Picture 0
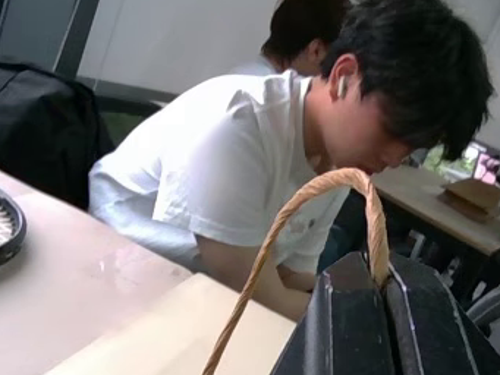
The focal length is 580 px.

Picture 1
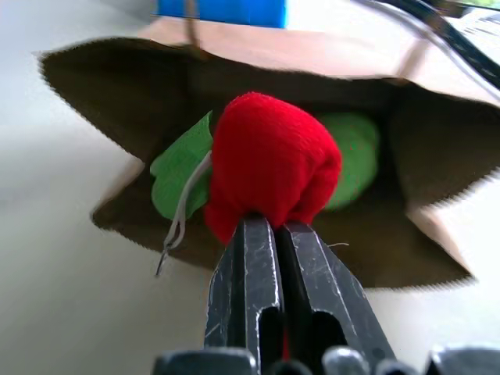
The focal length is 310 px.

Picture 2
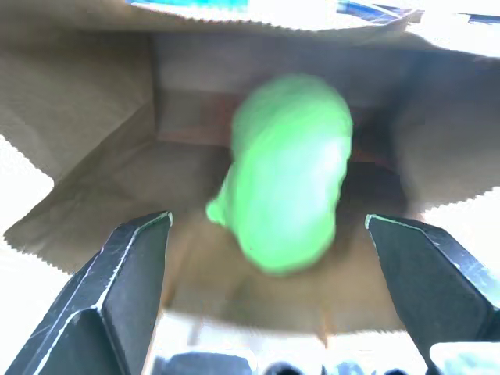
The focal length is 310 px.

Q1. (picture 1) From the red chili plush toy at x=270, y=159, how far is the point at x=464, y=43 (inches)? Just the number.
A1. 16.0

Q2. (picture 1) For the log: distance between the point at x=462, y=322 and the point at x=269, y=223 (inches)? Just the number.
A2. 6.7

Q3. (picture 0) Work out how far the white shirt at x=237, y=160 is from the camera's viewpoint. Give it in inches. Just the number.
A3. 31.9

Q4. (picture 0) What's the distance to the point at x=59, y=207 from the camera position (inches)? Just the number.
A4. 29.0

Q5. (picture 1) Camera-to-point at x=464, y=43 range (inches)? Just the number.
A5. 14.1

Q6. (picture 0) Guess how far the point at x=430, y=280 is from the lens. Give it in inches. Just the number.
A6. 3.1

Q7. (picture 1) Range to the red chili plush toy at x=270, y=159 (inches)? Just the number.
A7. 3.3

